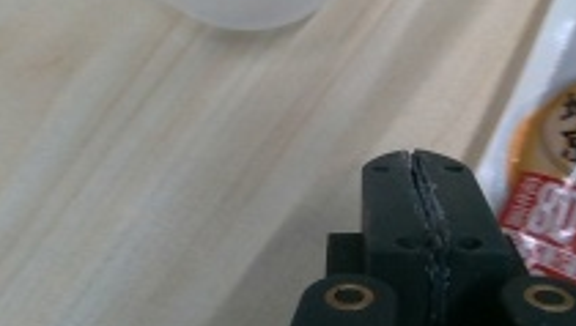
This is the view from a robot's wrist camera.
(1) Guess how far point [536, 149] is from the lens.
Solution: 0.112 metres, roughly.
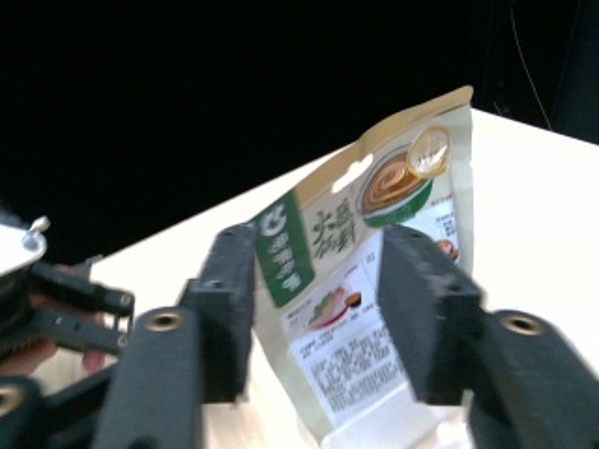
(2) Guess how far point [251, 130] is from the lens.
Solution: 1.011 metres, roughly.
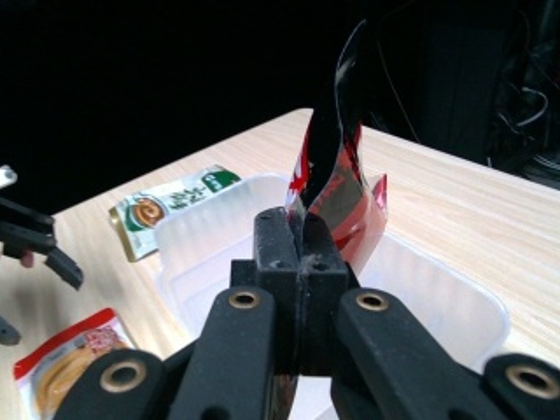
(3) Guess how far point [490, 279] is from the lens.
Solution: 0.348 metres, roughly.
